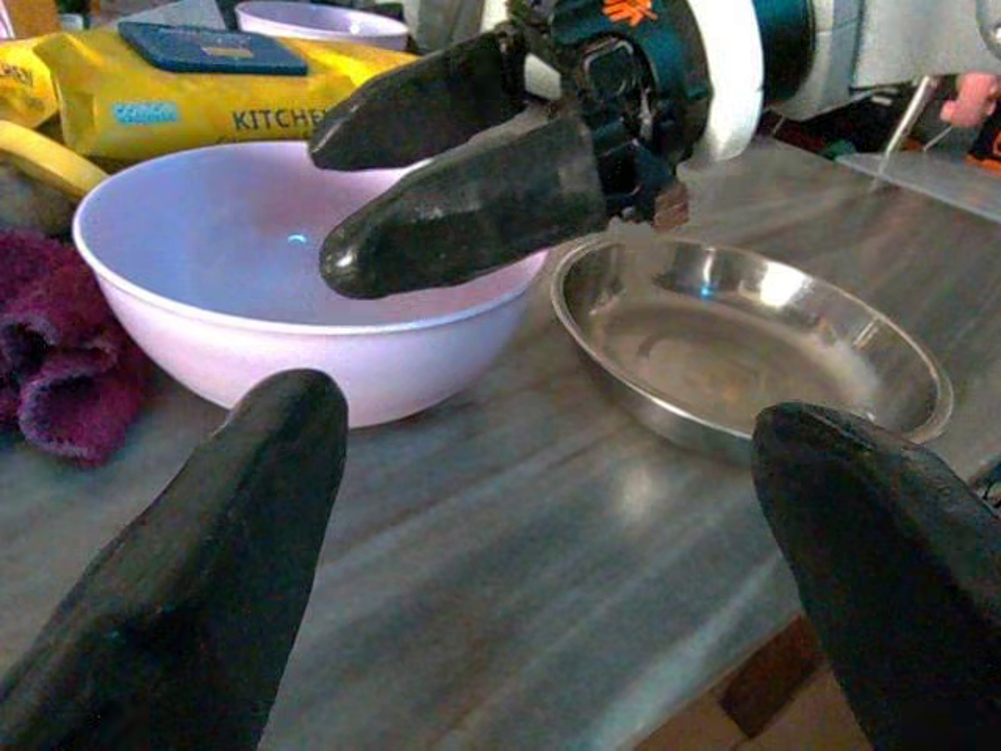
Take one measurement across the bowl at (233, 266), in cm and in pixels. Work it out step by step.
Physical span ≈ 12.6 cm
Edges: (74, 222), (506, 342)
Span in the image = √((506 − 74)² + (342 − 222)²) = 448 px
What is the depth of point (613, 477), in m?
0.218
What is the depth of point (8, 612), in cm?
14.9
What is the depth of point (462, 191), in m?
0.126
